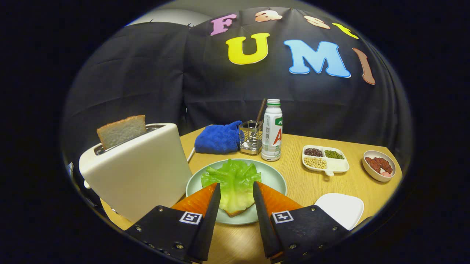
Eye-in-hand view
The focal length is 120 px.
### How wide does the hand have to open to take the white bottle at (273, 114)? In m, please. Format: JSON
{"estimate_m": 0.057}

### Which is farther away in this picture, the pale green plate at (273, 180) or the blue cloth at (217, 140)? Format: JSON
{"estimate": "blue cloth"}

### Determine whether the metal holder at (250, 134) or the white bottle at (273, 114) is closer to the camera. Format: JSON
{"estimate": "white bottle"}

